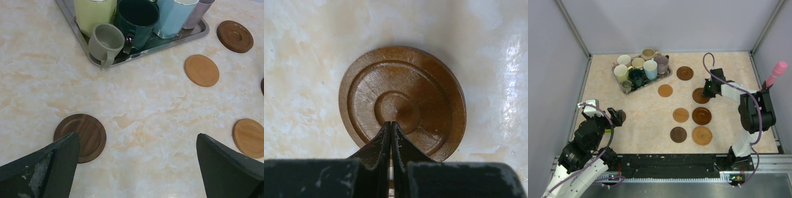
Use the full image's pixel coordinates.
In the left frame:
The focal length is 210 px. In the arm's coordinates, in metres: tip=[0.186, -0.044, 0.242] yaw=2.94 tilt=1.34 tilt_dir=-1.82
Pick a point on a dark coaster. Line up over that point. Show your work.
Dark coaster: at (90, 131)
Where the gripper would land: (104, 183)
Error right in the image ≈ -0.032 m
Error up in the image ≈ 0.088 m
Image right, in the arm's axes = (cos(yaw), sin(yaw)) = (cos(2.94), sin(2.94)) = (-0.980, 0.200)
Image up, in the arm's axes = (-sin(yaw), cos(yaw)) = (-0.200, -0.980)
Move = error right × image right + error up × image up = -0.032 × (-0.980, 0.200) + 0.088 × (-0.200, -0.980) = (0.014, -0.093) m
Target = tip + move = (0.186, -0.044) + (0.014, -0.093) = (0.200, -0.137) m
Length of the move = √(0.014² + (-0.093)²) = 0.094 m
Lined up before moving (within 0.02 m)? 0.094 ≥ 0.02, so no
